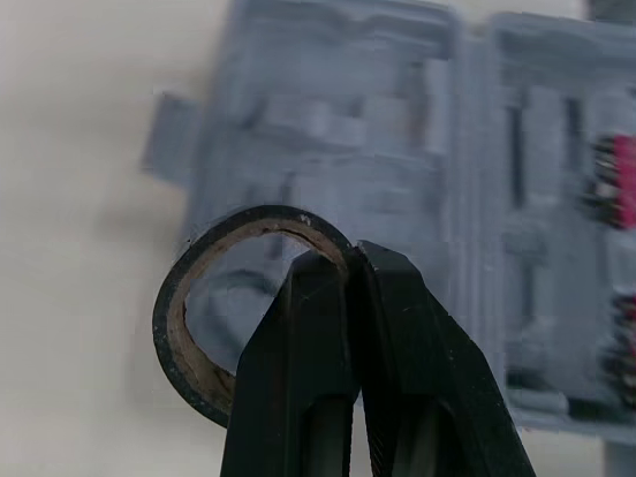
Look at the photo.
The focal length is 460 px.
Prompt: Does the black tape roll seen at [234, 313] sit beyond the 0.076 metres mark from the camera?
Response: Yes.

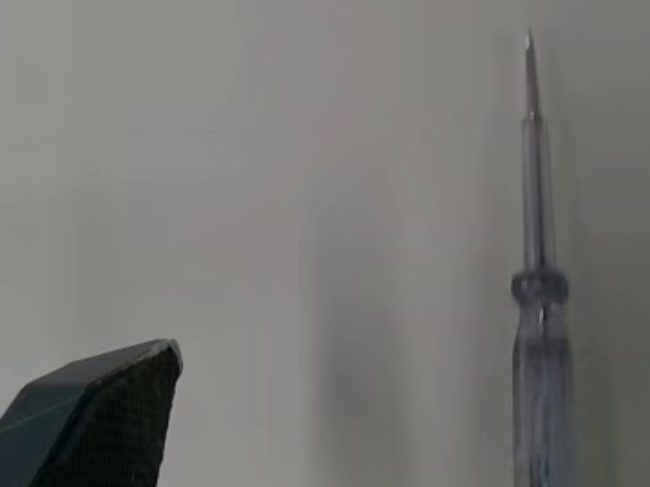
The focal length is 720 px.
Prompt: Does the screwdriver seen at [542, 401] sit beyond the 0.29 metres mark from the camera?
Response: No.

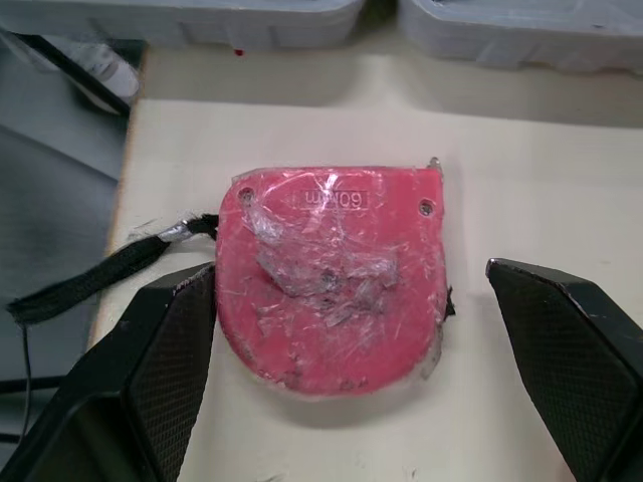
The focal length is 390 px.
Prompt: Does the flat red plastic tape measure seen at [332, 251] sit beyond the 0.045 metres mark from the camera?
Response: Yes.

